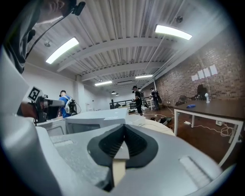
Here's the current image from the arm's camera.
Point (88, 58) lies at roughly 1.83 metres from the camera.
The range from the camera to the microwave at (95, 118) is 0.25 metres.
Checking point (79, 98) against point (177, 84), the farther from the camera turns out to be point (79, 98).
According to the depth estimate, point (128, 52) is 1.97 metres from the camera.
